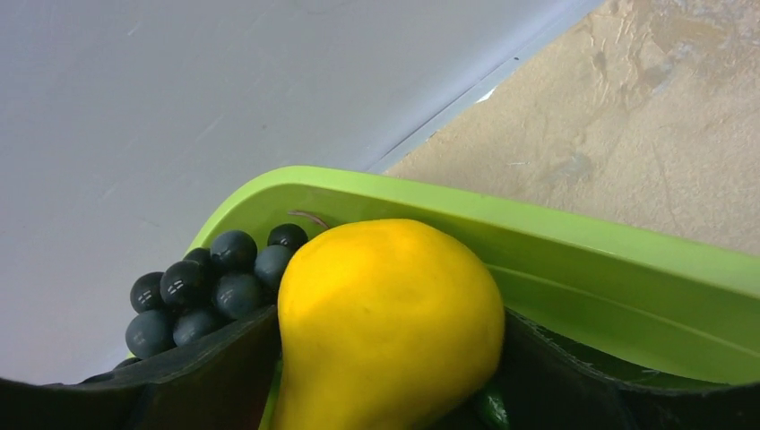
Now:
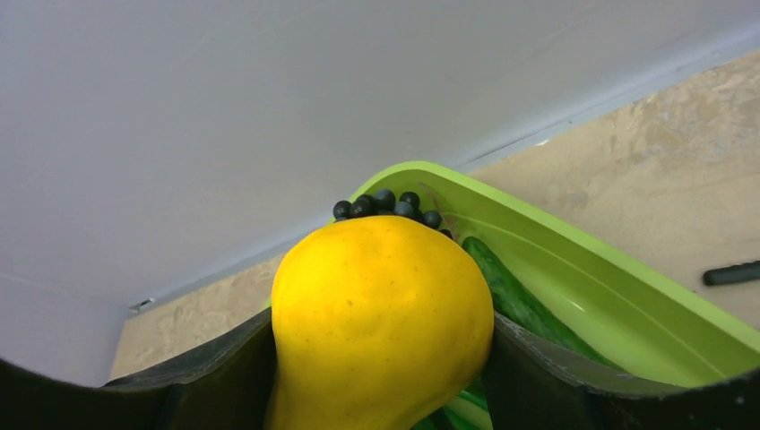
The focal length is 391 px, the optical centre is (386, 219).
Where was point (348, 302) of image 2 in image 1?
moved
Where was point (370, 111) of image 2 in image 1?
[180, 102]
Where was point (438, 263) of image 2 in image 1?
moved
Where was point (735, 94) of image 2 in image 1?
out of view
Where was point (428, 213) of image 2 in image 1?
hidden
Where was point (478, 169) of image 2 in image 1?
[396, 163]
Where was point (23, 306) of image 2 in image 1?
out of view
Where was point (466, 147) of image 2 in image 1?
[371, 133]
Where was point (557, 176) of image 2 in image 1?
[527, 141]
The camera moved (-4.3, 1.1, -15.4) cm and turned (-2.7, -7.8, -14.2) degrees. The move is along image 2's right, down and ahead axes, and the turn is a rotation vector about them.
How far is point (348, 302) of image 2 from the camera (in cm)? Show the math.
In image 1: it moved, so can't triangulate
Depth: about 9.8 cm
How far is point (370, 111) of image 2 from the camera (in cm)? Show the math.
In image 1: (180, 102)
Lens distortion: small
With the camera's turn undone = (180, 102) rotated by (2.7, 7.8, 14.2) degrees = (275, 50)
Shift in x = 275 - 370 = -95 px
Pixels from centre = 275 - 386 = -111 px
Depth = (focal length * move right - pixels from centre * move ahead) / shift = (391 * (-4.3) - (-111) * (-15.4)) / (-95) = (-1681.3 - 1709.4) / (-95) = -3390.7 / (-95) = 35.7 cm
